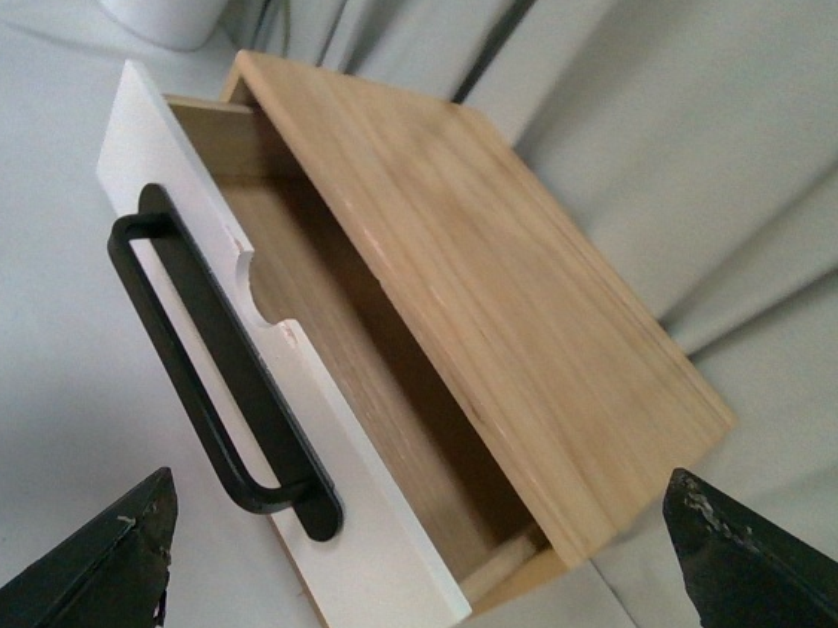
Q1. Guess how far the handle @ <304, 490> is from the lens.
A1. 252 mm

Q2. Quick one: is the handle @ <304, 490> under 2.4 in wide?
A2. Yes

